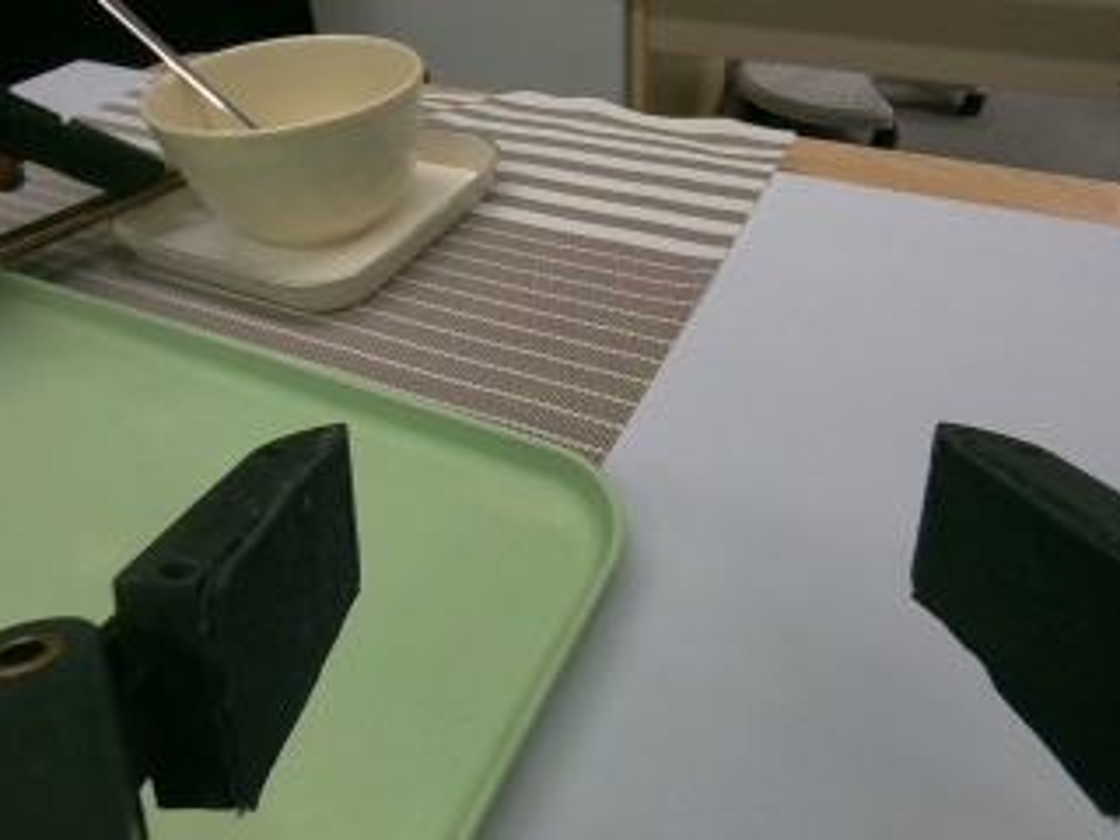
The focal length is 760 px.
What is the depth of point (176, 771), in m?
0.067
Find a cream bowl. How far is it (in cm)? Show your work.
Pixel: (299, 183)
Endpoints: (166, 153), (417, 130)
Size in the image = √((417 - 166)² + (153 - 130)²) = 252 px
True size ≈ 10.1 cm
Distance from the camera = focal length × true size / size in the image = 760 × 10.1 / 252 = 30.5 cm
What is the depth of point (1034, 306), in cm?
30.1
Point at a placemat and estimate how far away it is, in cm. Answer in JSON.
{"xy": [523, 327], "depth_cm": 30.5}
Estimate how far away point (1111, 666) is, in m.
0.070
